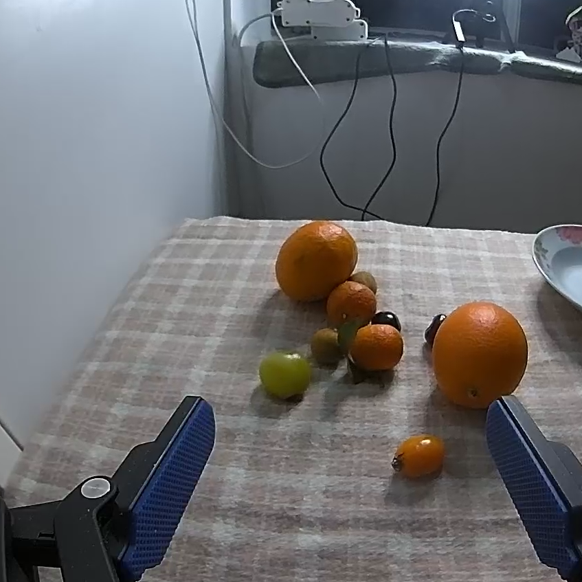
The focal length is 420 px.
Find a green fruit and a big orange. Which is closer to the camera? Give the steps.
Green fruit: pixel (284, 372), depth: about 27.2 cm
Big orange: pixel (479, 351), depth: about 24.5 cm
Depths: 24.5 < 27.2
Closer to the camera: big orange
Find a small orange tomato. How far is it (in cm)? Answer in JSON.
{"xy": [418, 456], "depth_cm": 22.1}
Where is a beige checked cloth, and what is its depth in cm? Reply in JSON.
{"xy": [310, 571], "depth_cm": 18.0}
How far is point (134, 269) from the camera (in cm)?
42.0
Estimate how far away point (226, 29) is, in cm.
60.1
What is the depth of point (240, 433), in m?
0.25
